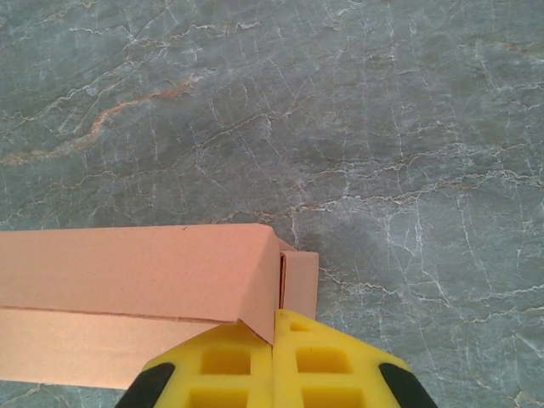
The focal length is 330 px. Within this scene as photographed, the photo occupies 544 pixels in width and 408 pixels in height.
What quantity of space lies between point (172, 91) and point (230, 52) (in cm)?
4.8

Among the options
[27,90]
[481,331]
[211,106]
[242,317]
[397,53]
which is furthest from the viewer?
[27,90]

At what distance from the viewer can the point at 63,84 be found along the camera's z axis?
249mm

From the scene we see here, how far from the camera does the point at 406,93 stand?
193 millimetres

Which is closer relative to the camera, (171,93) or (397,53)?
(397,53)

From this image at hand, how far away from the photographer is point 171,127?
0.739 ft

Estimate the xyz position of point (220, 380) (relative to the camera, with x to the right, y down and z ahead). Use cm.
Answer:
(-1.0, 3.2, 5.9)

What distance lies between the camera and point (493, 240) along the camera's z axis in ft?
0.57

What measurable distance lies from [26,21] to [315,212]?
27.8cm

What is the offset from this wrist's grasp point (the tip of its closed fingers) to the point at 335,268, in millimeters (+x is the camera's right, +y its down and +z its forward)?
(34, 3, 98)

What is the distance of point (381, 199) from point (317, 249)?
1.84 inches

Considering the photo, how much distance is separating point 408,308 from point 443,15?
170 millimetres

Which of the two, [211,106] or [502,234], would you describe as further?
[211,106]

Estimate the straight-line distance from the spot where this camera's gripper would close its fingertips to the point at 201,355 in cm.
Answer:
3.0

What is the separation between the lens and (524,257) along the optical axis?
0.562ft

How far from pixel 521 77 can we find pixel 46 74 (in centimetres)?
32.2

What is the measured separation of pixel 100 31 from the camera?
0.25 m

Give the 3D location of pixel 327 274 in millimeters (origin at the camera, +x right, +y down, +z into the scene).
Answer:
(30, 43, 192)

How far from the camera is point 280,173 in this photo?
8.06 inches

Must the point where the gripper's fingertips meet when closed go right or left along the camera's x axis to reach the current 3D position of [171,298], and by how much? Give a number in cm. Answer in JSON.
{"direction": "left", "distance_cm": 2.2}

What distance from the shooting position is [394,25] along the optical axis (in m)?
0.20

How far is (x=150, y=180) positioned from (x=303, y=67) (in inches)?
4.90

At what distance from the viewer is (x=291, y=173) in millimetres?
203

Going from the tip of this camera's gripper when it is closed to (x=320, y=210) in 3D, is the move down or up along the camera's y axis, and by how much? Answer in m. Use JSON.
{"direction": "up", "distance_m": 0.030}

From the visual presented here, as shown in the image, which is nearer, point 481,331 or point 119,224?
point 481,331

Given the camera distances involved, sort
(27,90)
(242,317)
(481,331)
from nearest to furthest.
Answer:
1. (242,317)
2. (481,331)
3. (27,90)

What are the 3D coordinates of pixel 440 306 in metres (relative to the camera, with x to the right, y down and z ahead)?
(0.089, 0.057, 0.177)
